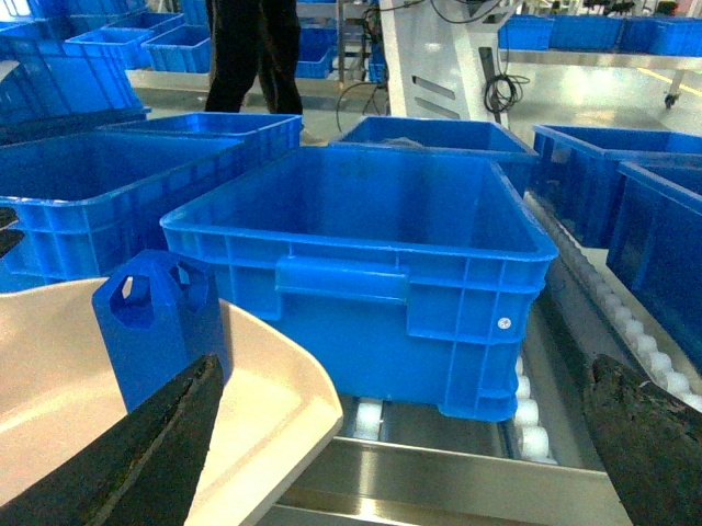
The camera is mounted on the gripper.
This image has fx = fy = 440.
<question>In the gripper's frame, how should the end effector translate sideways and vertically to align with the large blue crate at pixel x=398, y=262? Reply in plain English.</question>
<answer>Move 0.019 m right and 0.089 m down.</answer>
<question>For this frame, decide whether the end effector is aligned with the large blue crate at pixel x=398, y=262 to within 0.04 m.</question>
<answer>No</answer>
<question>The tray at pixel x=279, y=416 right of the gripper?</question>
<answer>No</answer>
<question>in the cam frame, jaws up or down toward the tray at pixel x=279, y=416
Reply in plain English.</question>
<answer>Down, in the camera frame.</answer>
